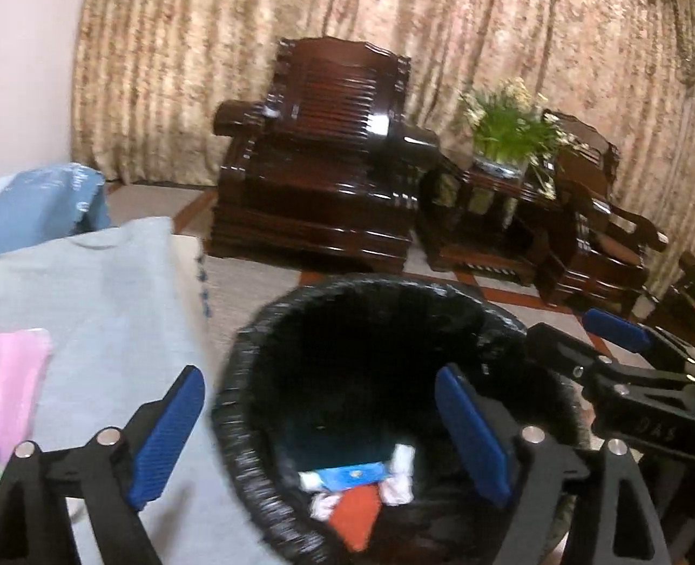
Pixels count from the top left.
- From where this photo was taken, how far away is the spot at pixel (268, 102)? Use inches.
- roughly 57.0 inches
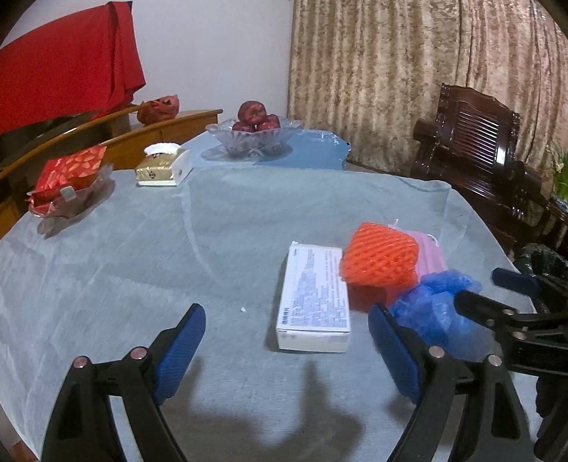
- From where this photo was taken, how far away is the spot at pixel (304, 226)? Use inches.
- roughly 12.6 inches
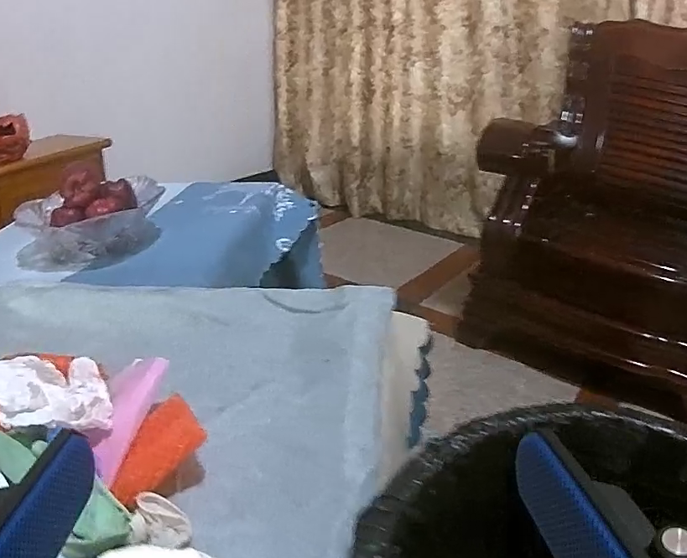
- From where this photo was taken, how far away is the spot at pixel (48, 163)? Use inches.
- roughly 52.9 inches
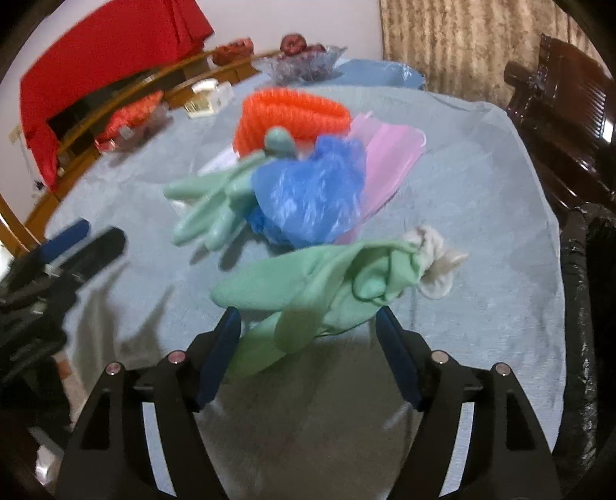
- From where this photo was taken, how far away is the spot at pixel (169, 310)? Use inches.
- roughly 6.3 inches
